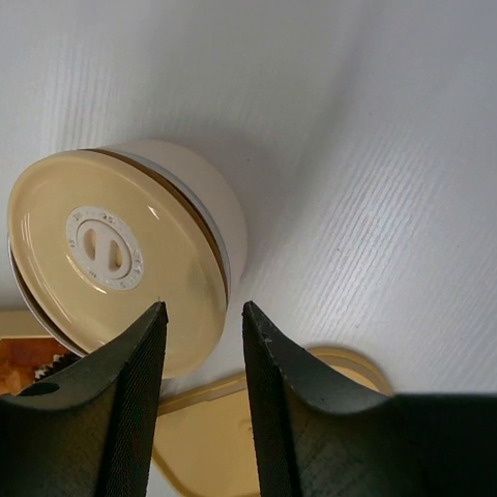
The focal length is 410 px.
Q1. Let me know the depth of the lid near [105, 245].
A1. About 17.8 centimeters.

Q2. Can you measure the lid near [105, 245] to the food near [3, 373]?
A2. About 19.3 centimeters.

Q3. Jaw opening for the lid near [105, 245]?
A3. About 11.3 centimeters.

